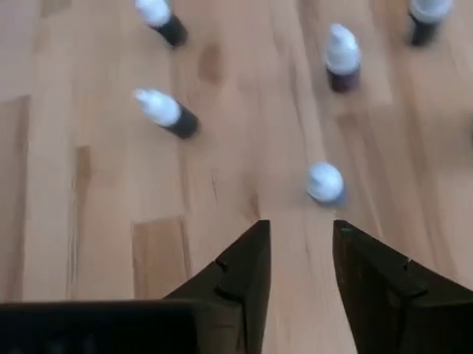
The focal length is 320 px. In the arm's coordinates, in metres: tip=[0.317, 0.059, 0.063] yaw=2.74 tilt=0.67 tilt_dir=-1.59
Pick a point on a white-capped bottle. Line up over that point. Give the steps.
White-capped bottle: pixel (325, 182)
Spot straight below the gripper: (326, 242)
Offset right in the picture: about 0.006 m
Offset up in the picture: about 0.025 m
Picture right, in the arm's axes = (cos(yaw), sin(yaw)) = (cos(2.74), sin(2.74)) = (-0.920, 0.391)
Picture up, in the arm's axes = (-sin(yaw), cos(yaw)) = (-0.391, -0.920)
Move = offset right * picture right + offset up * picture up = 0.006 * (-0.920, 0.391) + 0.025 * (-0.391, -0.920) = (-0.015, -0.021) m
Target = tip + move = (0.317, 0.059) + (-0.015, -0.021) = (0.302, 0.038) m
Length of the move = sqrt((-0.015)^2 + (-0.021)^2) = 0.026 m
Lined up already (within 0.02 m)? 0.026 >= 0.02, so no
